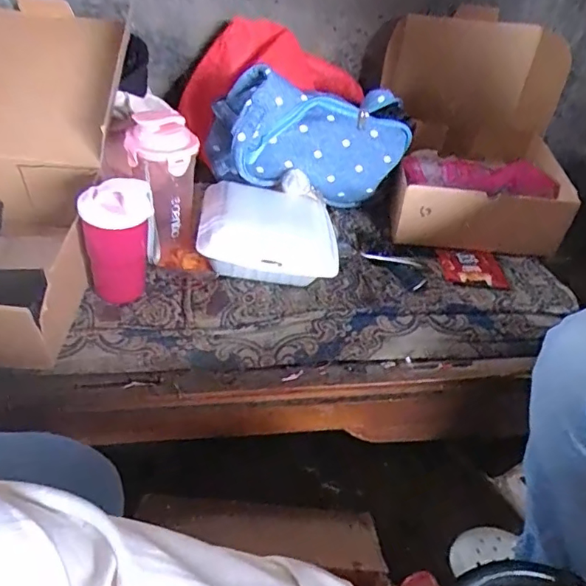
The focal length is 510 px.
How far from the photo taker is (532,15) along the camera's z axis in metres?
1.022

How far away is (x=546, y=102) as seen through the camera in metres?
0.976

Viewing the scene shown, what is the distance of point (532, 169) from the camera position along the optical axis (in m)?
0.830

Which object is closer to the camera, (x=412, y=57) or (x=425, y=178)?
(x=425, y=178)

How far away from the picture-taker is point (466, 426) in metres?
0.736

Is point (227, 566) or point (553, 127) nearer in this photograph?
point (227, 566)

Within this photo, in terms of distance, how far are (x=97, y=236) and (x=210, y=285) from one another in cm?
16.1

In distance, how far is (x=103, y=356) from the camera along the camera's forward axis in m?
0.617

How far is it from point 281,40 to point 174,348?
59.1 centimetres

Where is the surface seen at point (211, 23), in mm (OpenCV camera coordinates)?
(-168, -554, 1059)

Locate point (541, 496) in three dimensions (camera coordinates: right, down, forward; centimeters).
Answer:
(30.5, 25.0, 63.3)

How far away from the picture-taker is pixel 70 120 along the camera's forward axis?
35.64 inches

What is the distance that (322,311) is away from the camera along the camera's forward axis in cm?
66.9

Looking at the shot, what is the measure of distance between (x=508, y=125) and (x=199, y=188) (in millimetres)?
624

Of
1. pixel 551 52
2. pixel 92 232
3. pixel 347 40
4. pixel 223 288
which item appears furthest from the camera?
pixel 347 40

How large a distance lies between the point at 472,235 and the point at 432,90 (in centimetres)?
36.2

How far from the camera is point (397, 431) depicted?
0.722 m

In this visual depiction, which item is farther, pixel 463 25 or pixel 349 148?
pixel 463 25

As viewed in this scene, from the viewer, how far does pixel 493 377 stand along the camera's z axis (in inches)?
26.90

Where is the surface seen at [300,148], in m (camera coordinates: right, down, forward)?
(0.011, -0.214, 0.764)

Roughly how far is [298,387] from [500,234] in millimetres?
406

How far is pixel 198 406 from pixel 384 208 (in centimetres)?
44.4

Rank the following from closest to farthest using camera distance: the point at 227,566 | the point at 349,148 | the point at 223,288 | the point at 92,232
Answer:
the point at 227,566 → the point at 92,232 → the point at 223,288 → the point at 349,148
